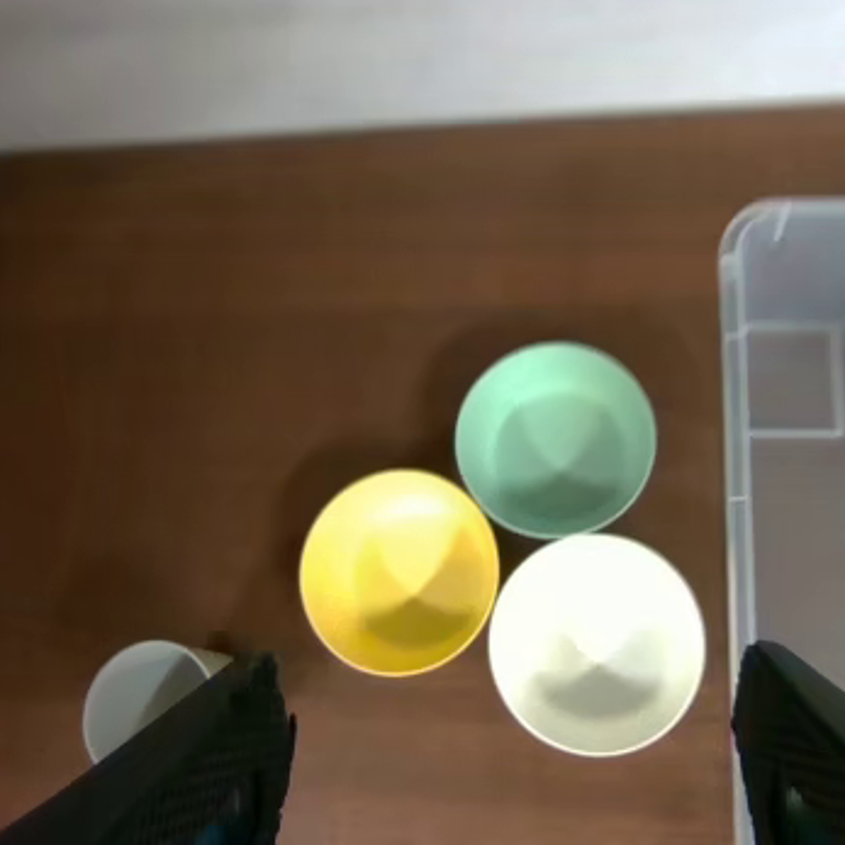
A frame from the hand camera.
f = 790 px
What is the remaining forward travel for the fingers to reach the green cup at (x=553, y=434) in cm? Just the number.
39.2
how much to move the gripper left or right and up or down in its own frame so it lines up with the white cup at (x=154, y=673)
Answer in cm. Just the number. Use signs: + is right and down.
[-21.5, 27.0]
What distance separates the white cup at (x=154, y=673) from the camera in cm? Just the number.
46.1
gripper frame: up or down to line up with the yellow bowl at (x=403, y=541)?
down
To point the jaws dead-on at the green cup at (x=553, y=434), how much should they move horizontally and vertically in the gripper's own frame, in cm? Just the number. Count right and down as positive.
[2.2, 17.4]
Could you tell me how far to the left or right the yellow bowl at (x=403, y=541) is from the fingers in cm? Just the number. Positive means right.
-7.7
